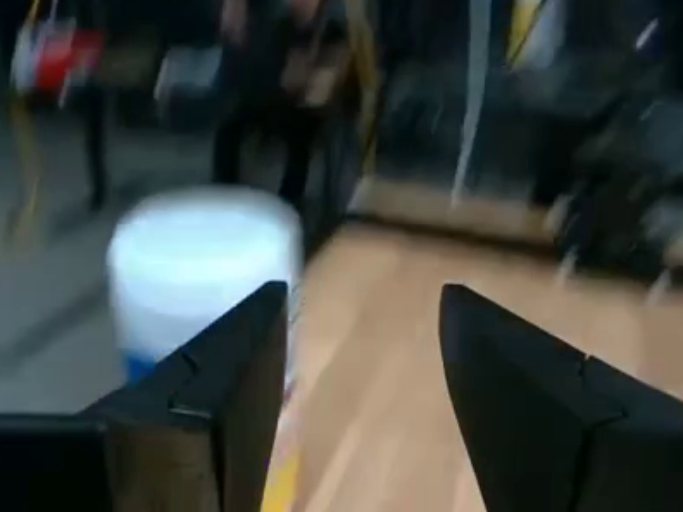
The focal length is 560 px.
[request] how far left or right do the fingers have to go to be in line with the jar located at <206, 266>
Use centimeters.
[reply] left by 6.2 cm
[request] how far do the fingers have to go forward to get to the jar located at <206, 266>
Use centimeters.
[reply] 15.2 cm
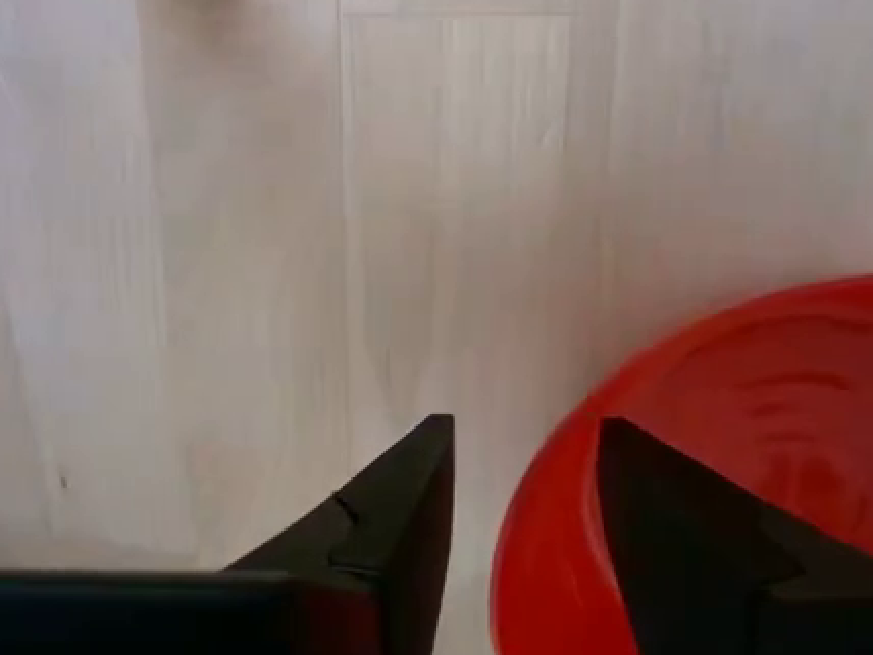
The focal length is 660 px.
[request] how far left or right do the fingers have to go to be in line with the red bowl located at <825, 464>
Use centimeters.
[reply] right by 6.9 cm
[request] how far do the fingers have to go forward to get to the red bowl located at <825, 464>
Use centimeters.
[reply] 2.8 cm
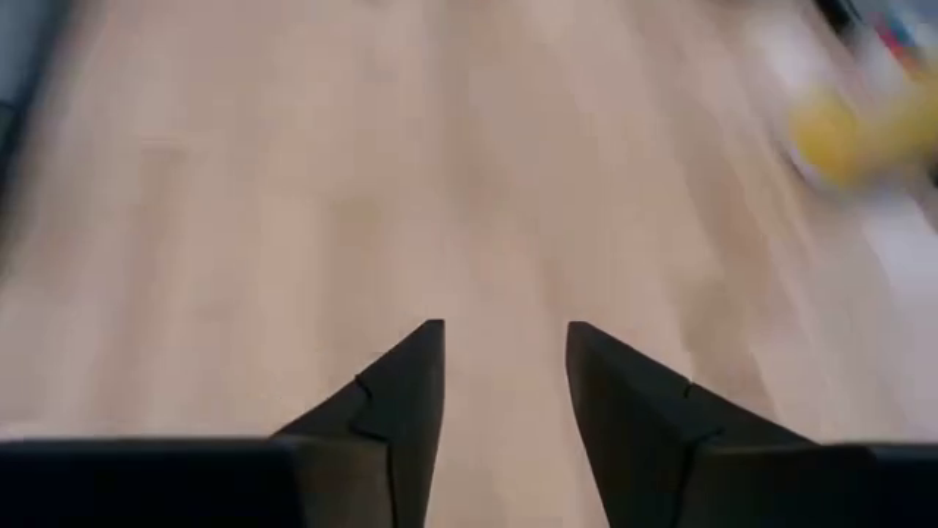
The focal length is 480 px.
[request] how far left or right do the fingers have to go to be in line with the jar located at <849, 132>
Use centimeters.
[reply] right by 28.1 cm
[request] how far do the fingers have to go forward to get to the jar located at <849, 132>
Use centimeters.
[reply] 27.8 cm
